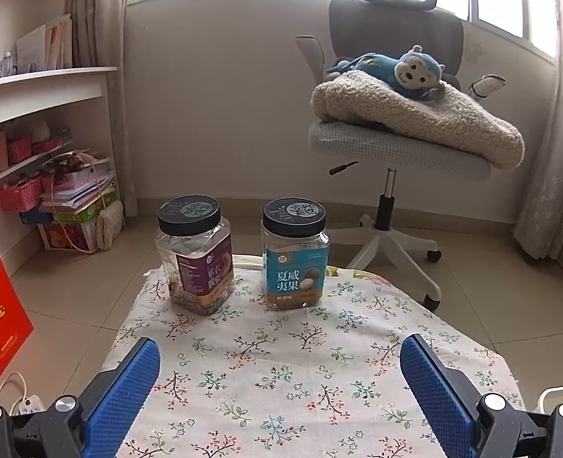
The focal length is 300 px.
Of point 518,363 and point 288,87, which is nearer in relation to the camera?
point 518,363

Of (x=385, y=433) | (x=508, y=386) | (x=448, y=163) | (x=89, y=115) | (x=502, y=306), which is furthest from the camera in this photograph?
(x=89, y=115)

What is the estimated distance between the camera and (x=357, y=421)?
29.7cm

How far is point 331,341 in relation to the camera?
41.3 centimetres

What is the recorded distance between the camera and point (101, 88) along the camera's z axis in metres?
0.983

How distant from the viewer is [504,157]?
56.8 cm

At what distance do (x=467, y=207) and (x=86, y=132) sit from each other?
186.8 centimetres

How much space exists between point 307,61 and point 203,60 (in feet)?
1.647

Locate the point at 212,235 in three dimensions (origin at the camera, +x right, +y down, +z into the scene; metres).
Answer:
(-0.098, 0.008, 0.418)

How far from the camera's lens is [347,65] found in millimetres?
798

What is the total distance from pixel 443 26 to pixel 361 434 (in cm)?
123.8

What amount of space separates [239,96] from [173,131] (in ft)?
1.081

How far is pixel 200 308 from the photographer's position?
448 mm

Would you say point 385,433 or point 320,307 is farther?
point 320,307

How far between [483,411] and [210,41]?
133.7 centimetres

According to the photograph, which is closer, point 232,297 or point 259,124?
point 232,297

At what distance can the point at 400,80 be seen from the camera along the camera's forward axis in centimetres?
63.1

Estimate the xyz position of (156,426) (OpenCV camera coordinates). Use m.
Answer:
(-0.149, 0.230, 0.275)

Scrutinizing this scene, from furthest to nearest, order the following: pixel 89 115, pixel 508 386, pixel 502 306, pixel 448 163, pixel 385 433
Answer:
1. pixel 89 115
2. pixel 502 306
3. pixel 448 163
4. pixel 508 386
5. pixel 385 433

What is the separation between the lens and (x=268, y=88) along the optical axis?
3.744 ft

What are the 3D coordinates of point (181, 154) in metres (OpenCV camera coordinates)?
(-0.444, -0.339, 1.269)

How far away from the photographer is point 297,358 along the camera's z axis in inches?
15.18

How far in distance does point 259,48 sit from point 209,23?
24.6cm
